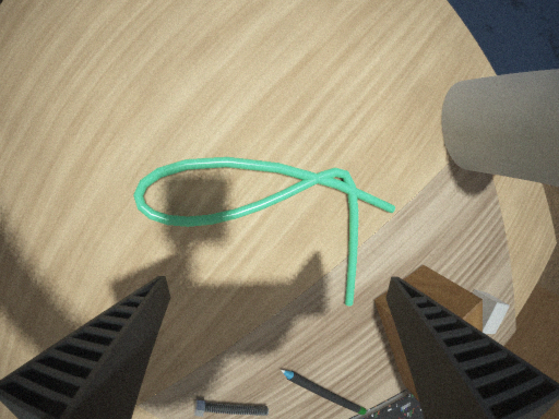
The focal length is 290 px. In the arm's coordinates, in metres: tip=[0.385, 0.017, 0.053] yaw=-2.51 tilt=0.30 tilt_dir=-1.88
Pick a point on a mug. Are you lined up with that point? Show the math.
Mug: pixel (506, 126)
Where the gripper would land: (249, 234)
Error right in the picture ≈ 0.158 m
Error up in the picture ≈ 0.080 m
Picture right, in the arm's axes = (cos(yaw), sin(yaw)) = (cos(-2.51), sin(-2.51)) = (-0.807, -0.590)
Picture up, in the arm's axes = (-sin(yaw), cos(yaw)) = (0.590, -0.807)
Move = error right * picture right + error up * picture up = 0.158 * (-0.807, -0.590) + 0.080 * (0.590, -0.807) = (-0.080, -0.158) m
Goal = tip + move = (0.385, 0.017) + (-0.080, -0.158) = (0.305, -0.141) m
Distance to move = sqrt((-0.080)^2 + (-0.158)^2) = 0.177 m
Lined up (within 0.02 m)? 0.177 >= 0.02, so no
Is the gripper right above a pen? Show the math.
Pen: pixel (322, 392)
Where the gripper would land: (249, 234)
Error right in the picture ≈ 0.059 m
Error up in the picture ≈ -0.157 m
Picture right, in the arm's axes = (cos(yaw), sin(yaw)) = (cos(-2.51), sin(-2.51)) = (-0.807, -0.590)
Picture up, in the arm's axes = (-sin(yaw), cos(yaw)) = (0.590, -0.807)
Move = error right * picture right + error up * picture up = 0.059 * (-0.807, -0.590) + (-0.157) * (0.590, -0.807) = (-0.140, 0.092) m
Goal = tip + move = (0.385, 0.017) + (-0.140, 0.092) = (0.245, 0.109) m
Distance to move = sqrt((-0.140)^2 + 0.092^2) = 0.168 m
Lined up (within 0.02 m)? 0.168 >= 0.02, so no
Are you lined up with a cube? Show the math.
Cube: pixel (491, 311)
Where the gripper would land: (249, 234)
Error right in the picture ≈ 0.240 m
Error up in the picture ≈ -0.097 m
Picture right, in the arm's axes = (cos(yaw), sin(yaw)) = (cos(-2.51), sin(-2.51)) = (-0.807, -0.590)
Picture up, in the arm's axes = (-sin(yaw), cos(yaw)) = (0.590, -0.807)
Move = error right * picture right + error up * picture up = 0.240 * (-0.807, -0.590) + (-0.097) * (0.590, -0.807) = (-0.251, -0.063) m
Goal = tip + move = (0.385, 0.017) + (-0.251, -0.063) = (0.134, -0.046) m
Distance to move = sqrt((-0.251)^2 + (-0.063)^2) = 0.259 m
Lined up (within 0.02 m)? 0.259 >= 0.02, so no
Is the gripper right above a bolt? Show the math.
Bolt: pixel (227, 408)
Where the gripper would land: (249, 234)
Error right in the picture ≈ -0.028 m
Error up in the picture ≈ -0.155 m
Picture right, in the arm's axes = (cos(yaw), sin(yaw)) = (cos(-2.51), sin(-2.51)) = (-0.807, -0.590)
Picture up, in the arm's axes = (-sin(yaw), cos(yaw)) = (0.590, -0.807)
Move = error right * picture right + error up * picture up = -0.028 * (-0.807, -0.590) + (-0.155) * (0.590, -0.807) = (-0.069, 0.142) m
Goal = tip + move = (0.385, 0.017) + (-0.069, 0.142) = (0.316, 0.159) m
Distance to move = sqrt((-0.069)^2 + 0.142^2) = 0.158 m
Lined up (within 0.02 m)? 0.158 >= 0.02, so no
